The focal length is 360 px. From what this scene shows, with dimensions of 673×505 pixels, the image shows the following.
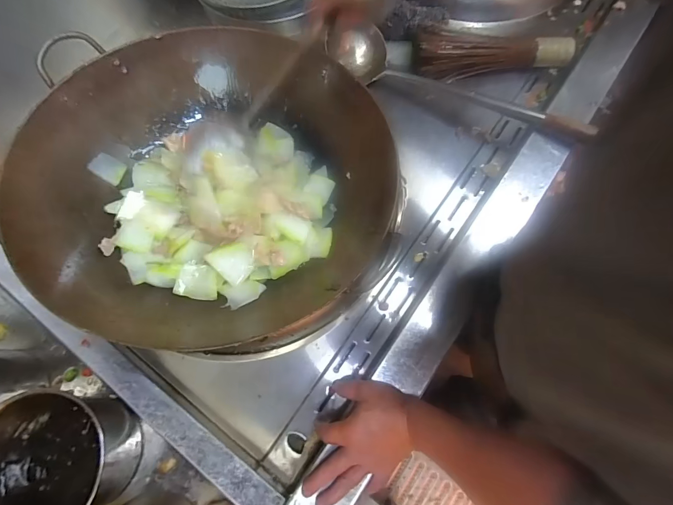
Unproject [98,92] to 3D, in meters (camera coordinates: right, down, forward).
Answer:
(-0.351, -0.237, 0.526)

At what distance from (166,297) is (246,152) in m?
0.231

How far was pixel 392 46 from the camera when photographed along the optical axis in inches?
27.60

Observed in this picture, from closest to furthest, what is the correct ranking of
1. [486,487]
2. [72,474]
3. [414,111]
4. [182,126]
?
1. [486,487]
2. [72,474]
3. [182,126]
4. [414,111]

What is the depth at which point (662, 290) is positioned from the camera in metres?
0.210

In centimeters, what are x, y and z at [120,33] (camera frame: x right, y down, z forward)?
(-43.6, -44.3, 72.0)

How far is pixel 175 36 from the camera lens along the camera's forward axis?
0.553 m

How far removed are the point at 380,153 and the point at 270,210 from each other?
183 mm

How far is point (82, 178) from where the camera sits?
511 millimetres

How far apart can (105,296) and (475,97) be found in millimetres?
625

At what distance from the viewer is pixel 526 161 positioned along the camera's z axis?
566mm

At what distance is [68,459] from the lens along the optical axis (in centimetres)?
43.1

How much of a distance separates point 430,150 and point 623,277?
454mm

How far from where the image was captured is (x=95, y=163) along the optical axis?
1.718 feet

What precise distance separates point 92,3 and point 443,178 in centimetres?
73.9

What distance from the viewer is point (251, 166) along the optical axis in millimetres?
528

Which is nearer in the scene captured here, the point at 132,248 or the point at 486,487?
the point at 486,487

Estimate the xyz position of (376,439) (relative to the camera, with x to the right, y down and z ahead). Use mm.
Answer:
(47, 221, 420)

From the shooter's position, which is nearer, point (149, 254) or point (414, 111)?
point (149, 254)

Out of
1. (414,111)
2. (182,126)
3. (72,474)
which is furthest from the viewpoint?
(414,111)

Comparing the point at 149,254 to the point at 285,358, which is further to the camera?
the point at 285,358

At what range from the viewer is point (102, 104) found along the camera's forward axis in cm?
53.2

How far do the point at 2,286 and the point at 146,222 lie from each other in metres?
0.252
